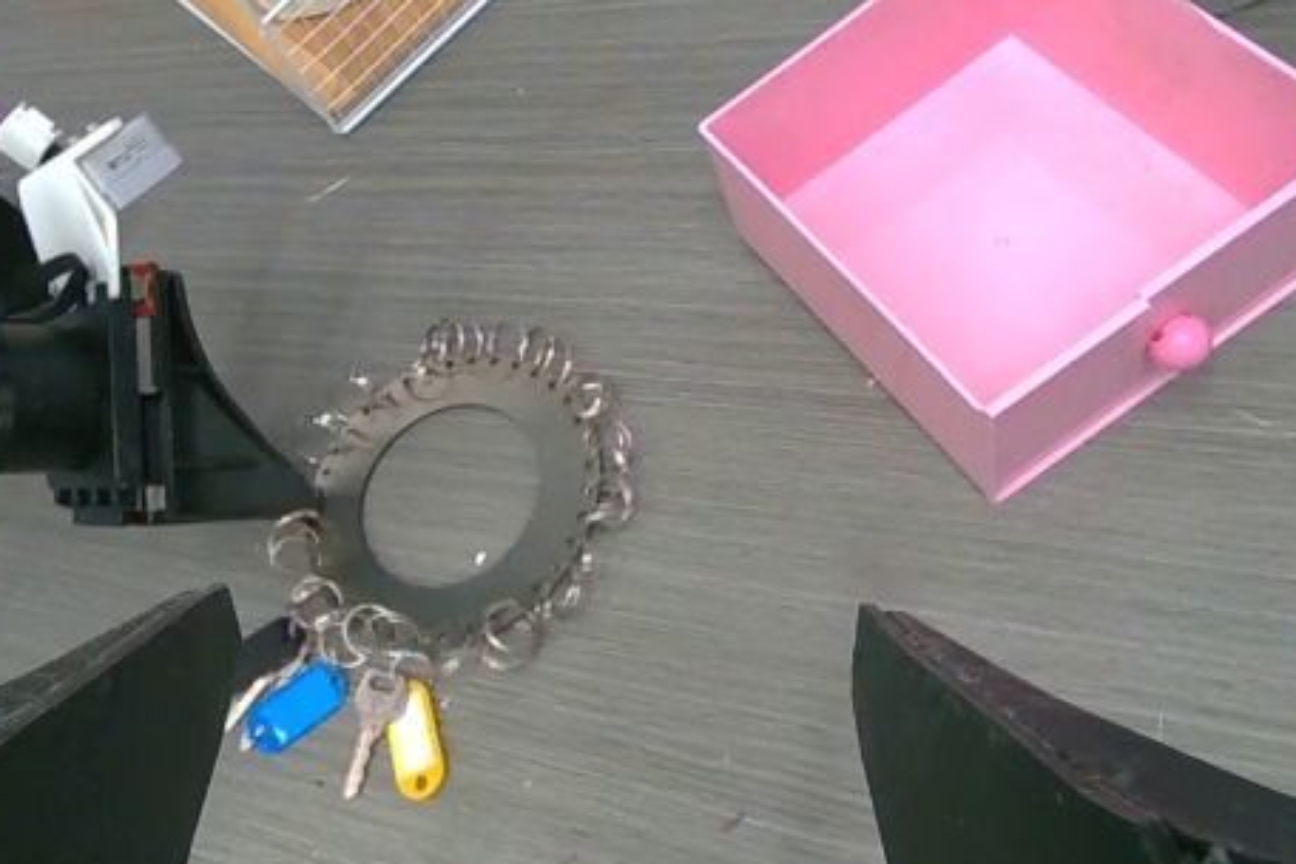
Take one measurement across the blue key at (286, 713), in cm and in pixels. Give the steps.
Physical size ≈ 4.9 cm
Edges: (249, 740), (341, 674)
Size in the image = √((341 − 249)² + (740 − 674)²) = 113 px
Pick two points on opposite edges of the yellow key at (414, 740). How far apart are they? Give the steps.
Physical size ≈ 4.4 cm
Edges: (406, 689), (425, 799)
Size in the image = √((425 − 406)² + (799 − 689)²) = 112 px
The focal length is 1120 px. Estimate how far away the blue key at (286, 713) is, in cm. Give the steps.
Depth = focal length × physical size / size in the image = 1120 × 4.9 / 113 = 48.6 cm
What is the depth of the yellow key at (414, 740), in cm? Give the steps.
Depth = focal length × physical size / size in the image = 1120 × 4.4 / 112 = 44.0 cm
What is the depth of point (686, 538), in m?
0.438
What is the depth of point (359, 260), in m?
0.558
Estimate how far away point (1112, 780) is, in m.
0.087
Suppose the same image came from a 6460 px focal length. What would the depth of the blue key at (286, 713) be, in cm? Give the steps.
Depth = focal length × physical size / size in the image = 6460 × 4.9 / 113 = 280.1 cm
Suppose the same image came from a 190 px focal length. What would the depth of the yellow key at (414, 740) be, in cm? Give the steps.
Depth = focal length × physical size / size in the image = 190 × 4.4 / 112 = 7.5 cm
